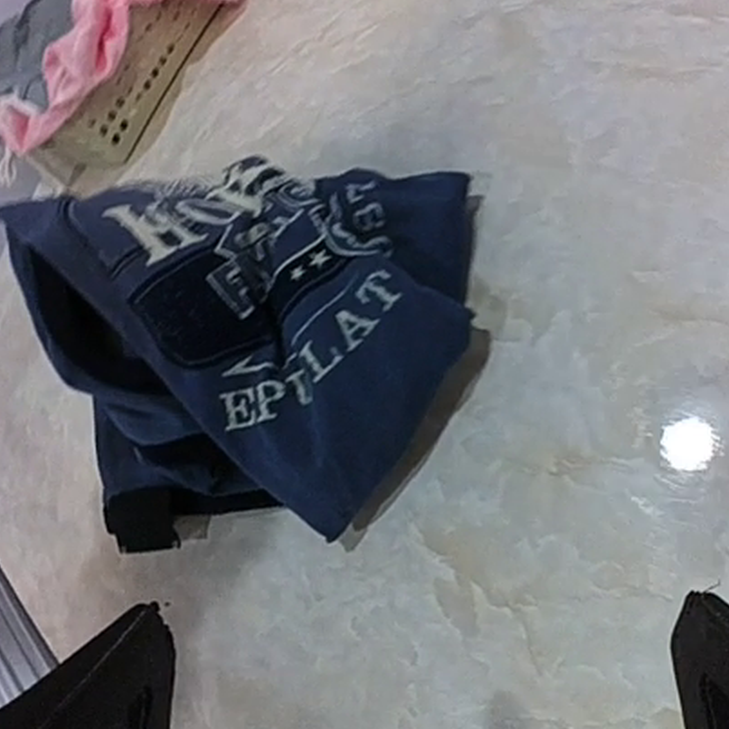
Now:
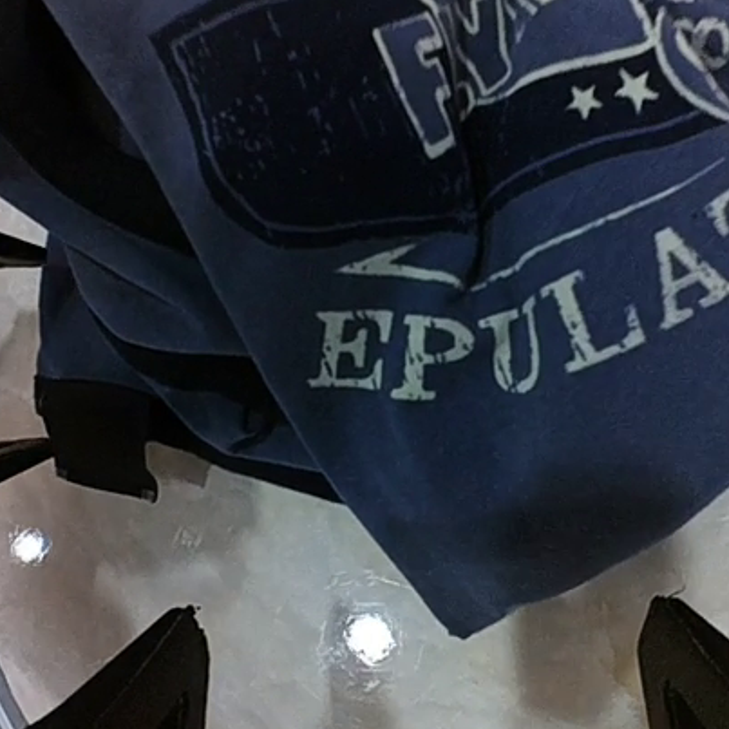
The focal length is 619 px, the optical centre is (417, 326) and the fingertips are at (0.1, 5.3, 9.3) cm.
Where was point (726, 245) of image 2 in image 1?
[367, 306]
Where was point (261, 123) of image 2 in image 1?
[175, 322]
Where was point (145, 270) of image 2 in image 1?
[149, 406]
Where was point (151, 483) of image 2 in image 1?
[175, 536]
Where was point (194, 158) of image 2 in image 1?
[154, 344]
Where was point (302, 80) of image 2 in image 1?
[184, 303]
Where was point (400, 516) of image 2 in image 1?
[278, 477]
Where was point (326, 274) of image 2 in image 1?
[218, 377]
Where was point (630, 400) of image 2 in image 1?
[345, 385]
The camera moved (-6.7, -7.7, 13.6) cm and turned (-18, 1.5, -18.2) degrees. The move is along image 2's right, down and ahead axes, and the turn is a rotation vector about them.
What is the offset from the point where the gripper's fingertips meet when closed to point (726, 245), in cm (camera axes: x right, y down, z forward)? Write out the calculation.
Match in image 1: (367, 306)
Lens distortion: too large to triangulate
Estimated depth ≈ 10.2 cm
Right of the camera ≈ 5.6 cm
Down from the camera ≈ -1.5 cm
Offset = (right, down, depth) - fingertips = (5.6, -1.5, 10.2) - (0.1, 5.3, 9.3) = (5.5, -6.8, 0.9) cm
Between the fingers? no
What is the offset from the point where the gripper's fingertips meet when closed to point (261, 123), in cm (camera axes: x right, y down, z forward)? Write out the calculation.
Match in image 1: (175, 322)
Lens distortion: significant, but it mostly cancels in the depth
Without the rotation = (175, 322) rotated by (18, -1.5, 18.2) degrees = (184, 35)
Disparity in y = 35 - 123 = -88 px
Pixels from centre = 35 - 326 = -291 px
Depth = (focal length · move down - pixels from centre · move ahead) / disparity = (619 · (-7.7) - (-291) · 13.6) / (-88) = (-4766.3 - (-3957.6)) / (-88) = -808.7 / (-88) = 9.2 cm
Right of the camera ≈ -2.5 cm
Down from the camera ≈ -3.2 cm
Offset = (right, down, depth) - fingertips = (-2.5, -3.2, 9.2) - (0.1, 5.3, 9.3) = (-2.6, -8.5, -0.1) cm
Between the fingers? no
